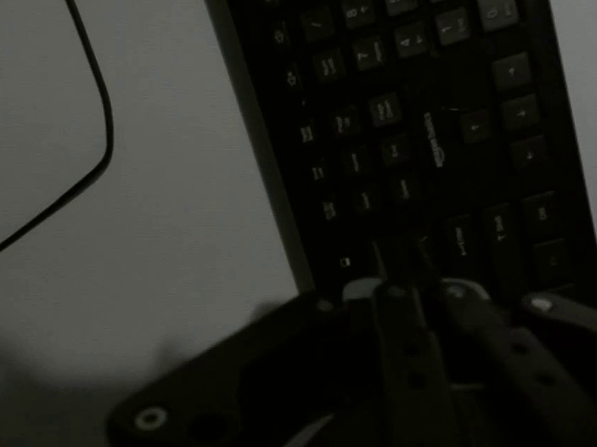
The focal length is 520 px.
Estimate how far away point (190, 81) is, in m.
0.266
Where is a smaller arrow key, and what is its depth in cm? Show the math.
Pixel: (522, 113)
Opposite edges: (503, 118), (538, 107)
Size in the image = sqrt((538 - 503)^2 + (118 - 107)^2) = 37 px
True size: about 1.6 cm
Distance from the camera = focal length * true size / size in the image = 520 * 1.6 / 37 = 22.5 cm
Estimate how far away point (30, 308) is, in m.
0.313
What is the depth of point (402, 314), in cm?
11.7
